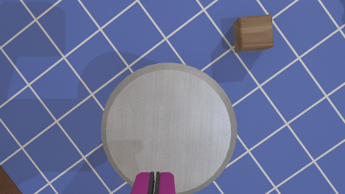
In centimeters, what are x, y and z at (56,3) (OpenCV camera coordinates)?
(-11.0, -8.8, 24.1)

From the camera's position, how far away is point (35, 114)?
248 mm

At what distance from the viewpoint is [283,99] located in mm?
239

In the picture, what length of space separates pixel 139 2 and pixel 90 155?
156mm

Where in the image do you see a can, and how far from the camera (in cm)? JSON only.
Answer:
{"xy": [169, 126], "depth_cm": 13.3}

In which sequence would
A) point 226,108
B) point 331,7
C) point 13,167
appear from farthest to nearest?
point 13,167
point 331,7
point 226,108

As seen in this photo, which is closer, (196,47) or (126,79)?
(126,79)

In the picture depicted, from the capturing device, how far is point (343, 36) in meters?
0.234

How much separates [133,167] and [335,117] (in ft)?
0.665

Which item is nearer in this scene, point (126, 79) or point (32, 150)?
point (126, 79)

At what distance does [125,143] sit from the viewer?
135 mm

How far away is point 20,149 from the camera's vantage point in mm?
251

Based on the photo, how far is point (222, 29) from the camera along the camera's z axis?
0.237m

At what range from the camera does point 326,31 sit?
0.234 m

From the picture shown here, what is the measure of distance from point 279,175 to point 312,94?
0.272 feet

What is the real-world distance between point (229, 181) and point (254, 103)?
0.080 metres

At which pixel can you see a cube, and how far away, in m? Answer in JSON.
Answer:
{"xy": [253, 33], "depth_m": 0.210}

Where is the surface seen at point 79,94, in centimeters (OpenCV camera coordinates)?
(-8.9, -0.2, 24.6)

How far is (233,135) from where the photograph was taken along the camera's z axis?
13.4 cm
